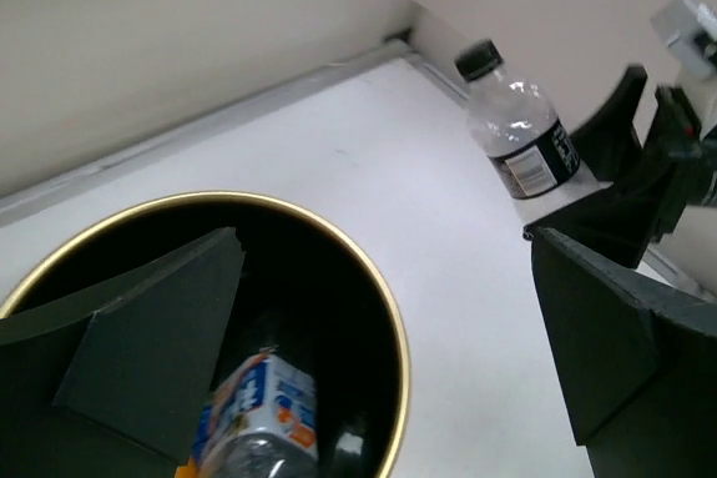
Q: Width across the held bottle at (518, 135), please. Measure in centimeters. Return JSON.
A: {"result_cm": 5.5}
Q: What's the biggest dimension of the held bottle at (518, 135)? Measure in centimeters. Return JSON.
A: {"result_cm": 12.6}
Q: Any idea how far the white-blue labelled bottle at (256, 409) is from the held bottle at (518, 135)? Measure in centimeters. Return JSON.
A: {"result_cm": 24.8}
